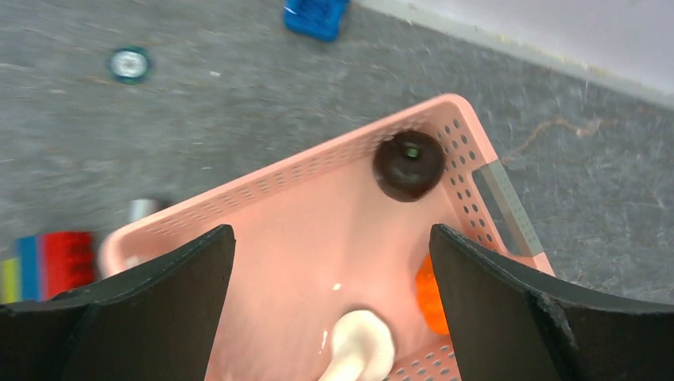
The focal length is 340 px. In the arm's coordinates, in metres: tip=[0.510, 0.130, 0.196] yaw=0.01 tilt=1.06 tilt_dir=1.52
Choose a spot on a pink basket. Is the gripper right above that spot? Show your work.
Pink basket: pixel (294, 238)
Spot straight below the gripper: (312, 240)
Offset right in the image ≈ -0.017 m
Offset up in the image ≈ 0.002 m
Image right, in the arm's axes = (cos(yaw), sin(yaw)) = (cos(0.01), sin(0.01)) = (1.000, 0.010)
Image up, in the arm's axes = (-sin(yaw), cos(yaw)) = (-0.010, 1.000)
Move = offset right × image right + offset up × image up = -0.017 × (1.000, 0.010) + 0.002 × (-0.010, 1.000) = (-0.017, 0.002) m
Goal = tip + move = (0.510, 0.130) + (-0.017, 0.002) = (0.493, 0.132) m
Distance to move = √((-0.017)² + 0.002²) = 0.017 m
Lined up (within 0.02 m)? 0.017 < 0.02, so yes
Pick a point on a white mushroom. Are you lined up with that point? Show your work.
White mushroom: pixel (358, 349)
Spot straight below the gripper: (312, 240)
Offset right in the image ≈ 0.038 m
Offset up in the image ≈ -0.092 m
Image right, in the arm's axes = (cos(yaw), sin(yaw)) = (cos(0.01), sin(0.01)) = (1.000, 0.010)
Image up, in the arm's axes = (-sin(yaw), cos(yaw)) = (-0.010, 1.000)
Move = offset right × image right + offset up × image up = 0.038 × (1.000, 0.010) + (-0.092) × (-0.010, 1.000) = (0.039, -0.092) m
Goal = tip + move = (0.510, 0.130) + (0.039, -0.092) = (0.549, 0.038) m
Distance to move = √(0.039² + (-0.092)²) = 0.100 m
Lined up (within 0.02 m)? 0.100 ≥ 0.02, so no
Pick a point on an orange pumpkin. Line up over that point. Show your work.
Orange pumpkin: pixel (429, 295)
Spot straight below the gripper: (312, 240)
Offset right in the image ≈ 0.098 m
Offset up in the image ≈ -0.047 m
Image right, in the arm's axes = (cos(yaw), sin(yaw)) = (cos(0.01), sin(0.01)) = (1.000, 0.010)
Image up, in the arm's axes = (-sin(yaw), cos(yaw)) = (-0.010, 1.000)
Move = offset right × image right + offset up × image up = 0.098 × (1.000, 0.010) + (-0.047) × (-0.010, 1.000) = (0.098, -0.046) m
Goal = tip + move = (0.510, 0.130) + (0.098, -0.046) = (0.608, 0.084) m
Distance to move = √(0.098² + (-0.046)²) = 0.108 m
Lined up before moving (within 0.02 m)? 0.108 ≥ 0.02, so no
